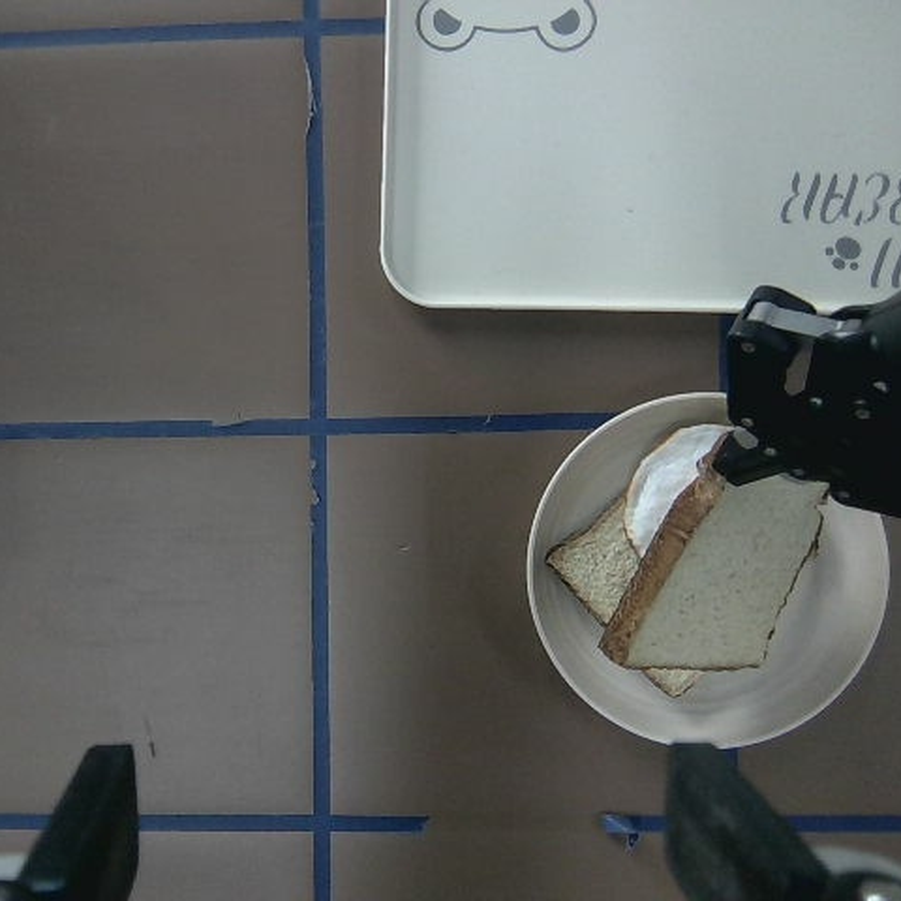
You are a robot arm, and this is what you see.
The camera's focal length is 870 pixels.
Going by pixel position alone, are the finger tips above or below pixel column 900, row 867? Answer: Above
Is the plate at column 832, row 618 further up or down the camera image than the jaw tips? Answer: Up
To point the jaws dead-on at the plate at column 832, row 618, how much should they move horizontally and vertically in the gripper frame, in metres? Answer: Right 0.274 m, down 0.074 m
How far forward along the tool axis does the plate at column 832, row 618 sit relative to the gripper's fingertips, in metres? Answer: Around 0.331 m
